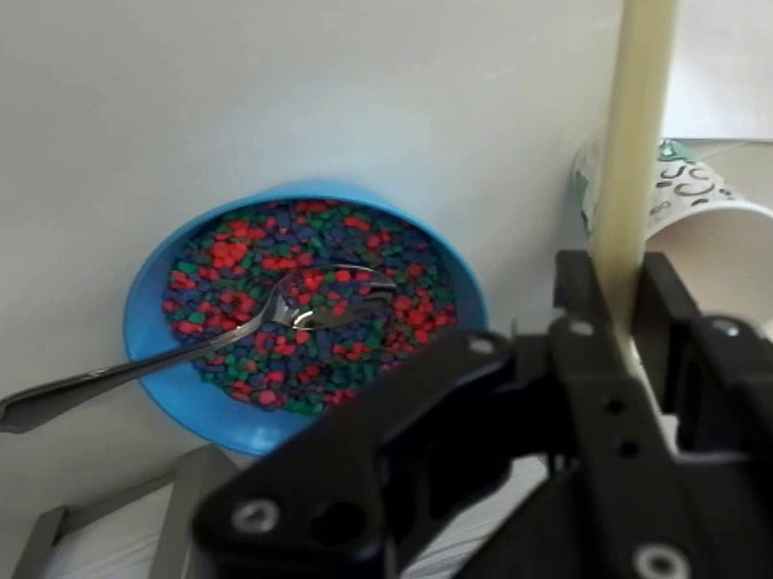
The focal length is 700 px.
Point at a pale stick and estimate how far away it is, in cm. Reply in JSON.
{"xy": [643, 100], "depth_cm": 14.3}
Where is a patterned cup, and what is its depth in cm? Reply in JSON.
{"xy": [716, 243], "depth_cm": 35.9}
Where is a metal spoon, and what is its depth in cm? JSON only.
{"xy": [272, 312], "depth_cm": 37.0}
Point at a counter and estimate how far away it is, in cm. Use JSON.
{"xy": [54, 81], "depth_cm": 32.7}
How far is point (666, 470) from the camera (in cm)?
8.4
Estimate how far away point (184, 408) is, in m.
0.37
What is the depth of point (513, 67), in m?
0.35
